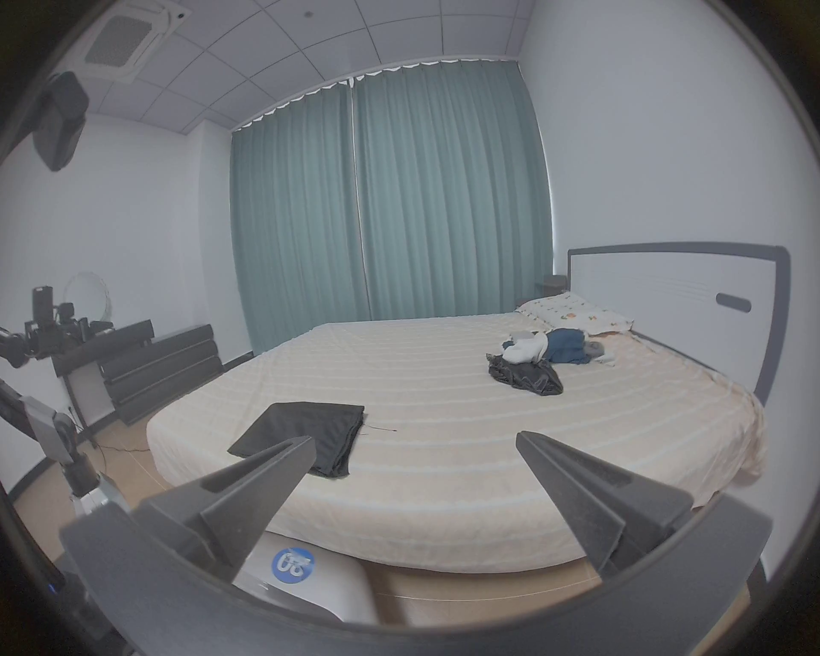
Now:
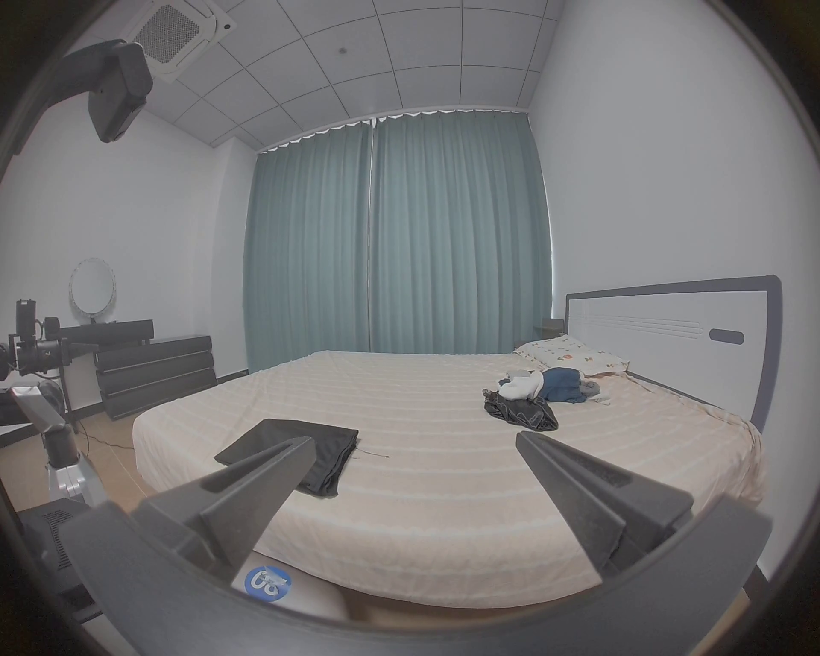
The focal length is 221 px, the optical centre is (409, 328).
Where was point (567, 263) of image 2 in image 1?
[567, 217]
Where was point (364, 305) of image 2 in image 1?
[360, 273]
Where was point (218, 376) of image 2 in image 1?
[224, 362]
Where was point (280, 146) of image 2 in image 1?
[254, 120]
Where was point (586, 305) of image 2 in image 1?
[588, 260]
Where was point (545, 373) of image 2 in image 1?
[548, 334]
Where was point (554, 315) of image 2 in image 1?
[555, 271]
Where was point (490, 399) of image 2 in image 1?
[494, 363]
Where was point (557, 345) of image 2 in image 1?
[559, 303]
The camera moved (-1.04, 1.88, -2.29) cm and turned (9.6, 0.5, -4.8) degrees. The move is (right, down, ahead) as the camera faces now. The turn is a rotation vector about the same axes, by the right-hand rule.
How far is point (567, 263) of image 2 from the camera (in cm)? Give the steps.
Match in image 1: (567, 217)
Lens distortion: too large to triangulate
Depth by eye ≈ 148.8 cm
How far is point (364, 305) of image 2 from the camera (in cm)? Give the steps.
Match in image 1: (360, 273)
Lens distortion: small
With the camera's turn undone = (360, 273) rotated by (-9.6, -0.5, 4.8) degrees = (363, 307)
Disparity in y = 307 − 305 = 2 px, too small to triangulate
Depth by eye ≈ 205.9 cm
